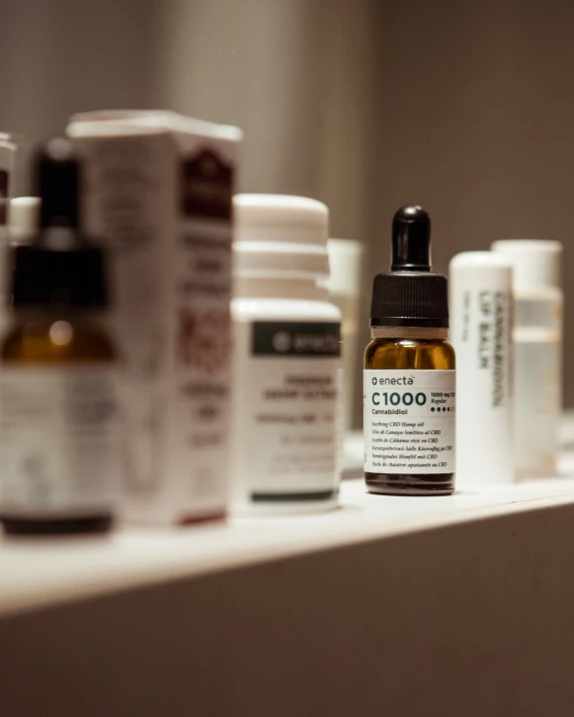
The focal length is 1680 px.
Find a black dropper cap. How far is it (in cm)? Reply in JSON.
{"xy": [58, 243], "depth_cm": 35.9}
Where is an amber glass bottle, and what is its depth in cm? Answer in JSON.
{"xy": [409, 371], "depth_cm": 47.8}
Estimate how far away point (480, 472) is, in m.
0.539
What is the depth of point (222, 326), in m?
0.387
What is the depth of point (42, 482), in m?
0.350
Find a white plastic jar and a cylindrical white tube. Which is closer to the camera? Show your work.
White plastic jar: at (283, 357), depth ≈ 40.6 cm
Cylindrical white tube: at (536, 353), depth ≈ 58.4 cm
Depths: 40.6 < 58.4
Closer to the camera: white plastic jar
